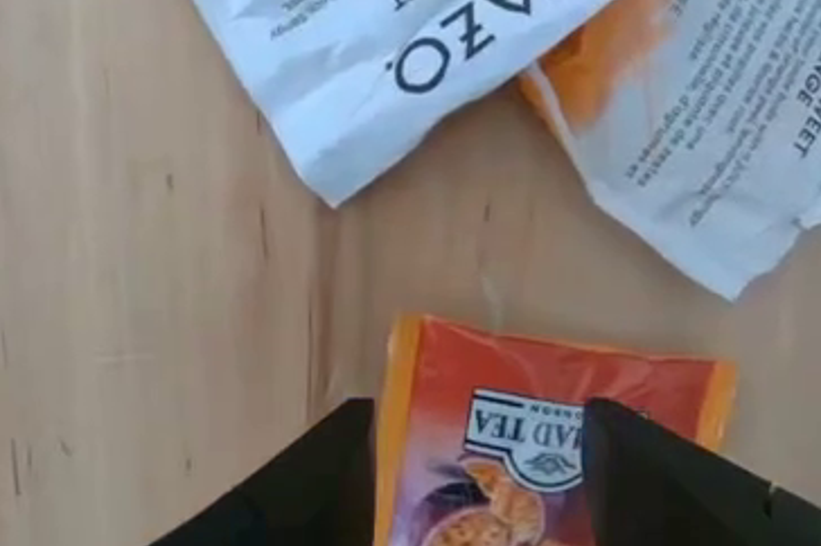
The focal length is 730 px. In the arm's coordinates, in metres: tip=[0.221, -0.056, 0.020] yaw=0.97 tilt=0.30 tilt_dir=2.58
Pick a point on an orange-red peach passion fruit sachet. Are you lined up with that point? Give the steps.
Orange-red peach passion fruit sachet: pixel (531, 540)
Going straight down, the gripper lands at: (473, 404)
Error right in the image ≈ 0.011 m
Error up in the image ≈ -0.027 m
Image right, in the arm's axes = (cos(yaw), sin(yaw)) = (cos(0.97), sin(0.97)) = (0.565, 0.825)
Image up, in the arm's axes = (-sin(yaw), cos(yaw)) = (-0.825, 0.565)
Move = error right × image right + error up × image up = 0.011 × (0.565, 0.825) + (-0.027) × (-0.825, 0.565) = (0.028, -0.006) m
Target = tip + move = (0.221, -0.056) + (0.028, -0.006) = (0.249, -0.062) m
Length of the move = √(0.028² + (-0.006)²) = 0.029 m
Lined up (within 0.02 m)? 0.029 ≥ 0.02, so no
